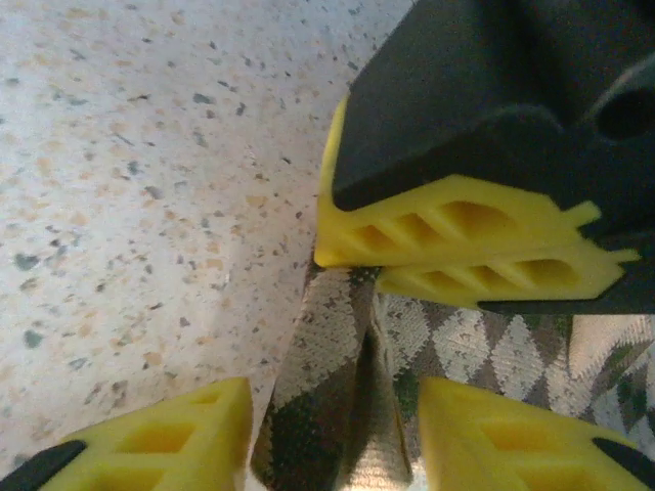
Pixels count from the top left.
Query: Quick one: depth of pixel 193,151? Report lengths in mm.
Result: 105 millimetres
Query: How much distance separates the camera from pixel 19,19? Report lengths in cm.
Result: 9.0 centimetres
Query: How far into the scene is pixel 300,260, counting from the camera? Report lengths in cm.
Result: 11.7 centimetres
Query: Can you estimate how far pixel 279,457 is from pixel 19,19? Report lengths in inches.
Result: 4.4 inches
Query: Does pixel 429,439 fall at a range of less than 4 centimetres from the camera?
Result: no
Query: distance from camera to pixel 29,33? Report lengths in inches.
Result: 3.6 inches
